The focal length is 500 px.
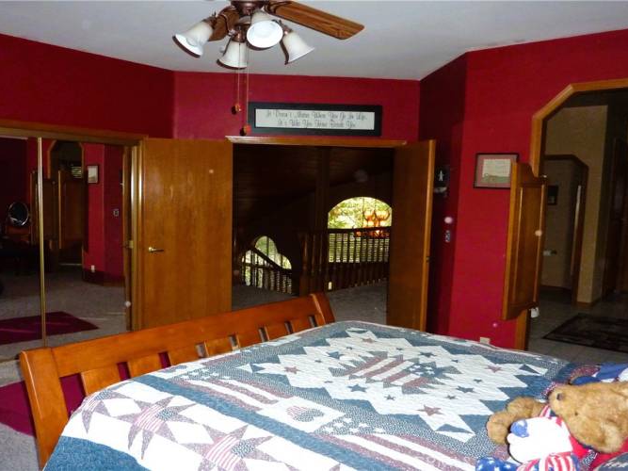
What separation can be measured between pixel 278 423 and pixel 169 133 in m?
3.84

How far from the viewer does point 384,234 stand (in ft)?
28.2

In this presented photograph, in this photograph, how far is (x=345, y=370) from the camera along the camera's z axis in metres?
1.88

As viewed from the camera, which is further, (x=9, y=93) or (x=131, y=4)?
(x=9, y=93)

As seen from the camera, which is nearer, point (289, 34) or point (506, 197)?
point (289, 34)

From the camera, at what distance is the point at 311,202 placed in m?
9.35

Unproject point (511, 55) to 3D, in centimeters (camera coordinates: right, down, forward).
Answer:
(150, -137, 381)

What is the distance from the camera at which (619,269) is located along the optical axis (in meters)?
7.67

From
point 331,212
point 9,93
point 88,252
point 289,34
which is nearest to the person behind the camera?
point 289,34

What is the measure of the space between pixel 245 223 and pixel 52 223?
150 inches

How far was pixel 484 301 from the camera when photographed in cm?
399

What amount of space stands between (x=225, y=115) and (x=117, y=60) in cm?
104

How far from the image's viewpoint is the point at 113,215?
686 centimetres

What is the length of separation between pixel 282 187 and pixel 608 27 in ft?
20.9

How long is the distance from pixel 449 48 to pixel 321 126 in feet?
4.49

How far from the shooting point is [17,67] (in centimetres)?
370

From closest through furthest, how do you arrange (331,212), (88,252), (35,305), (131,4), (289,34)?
(289,34) < (131,4) < (35,305) < (88,252) < (331,212)

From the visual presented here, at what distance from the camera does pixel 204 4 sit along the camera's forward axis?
9.85 feet

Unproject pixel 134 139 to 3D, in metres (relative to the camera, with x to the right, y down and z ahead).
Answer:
(-1.60, -0.85, 4.36)

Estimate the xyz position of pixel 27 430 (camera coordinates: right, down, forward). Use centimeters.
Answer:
(-162, 111, 277)

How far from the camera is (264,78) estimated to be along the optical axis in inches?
185

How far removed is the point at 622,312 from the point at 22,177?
299 inches

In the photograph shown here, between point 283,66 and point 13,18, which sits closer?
point 13,18
